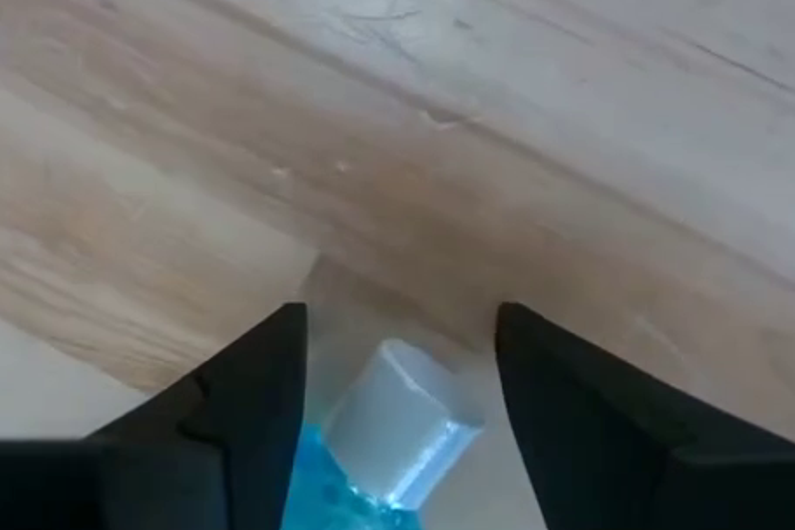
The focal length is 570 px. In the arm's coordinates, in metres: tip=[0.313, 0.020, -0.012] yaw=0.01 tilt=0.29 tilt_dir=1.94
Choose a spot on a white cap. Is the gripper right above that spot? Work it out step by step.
White cap: at (375, 438)
Spot straight below the gripper: (401, 326)
Offset right in the picture: about -0.004 m
Offset up in the picture: about -0.016 m
Picture right, in the arm's axes = (cos(yaw), sin(yaw)) = (cos(0.01), sin(0.01)) = (1.000, 0.010)
Picture up, in the arm's axes = (-sin(yaw), cos(yaw)) = (-0.010, 1.000)
Move = offset right * picture right + offset up * picture up = -0.004 * (1.000, 0.010) + (-0.016) * (-0.010, 1.000) = (-0.004, -0.016) m
Target = tip + move = (0.313, 0.020) + (-0.004, -0.016) = (0.309, 0.004) m
Distance to move = sqrt((-0.004)^2 + (-0.016)^2) = 0.016 m
Lined up (within 0.02 m)? 0.016 < 0.02, so yes
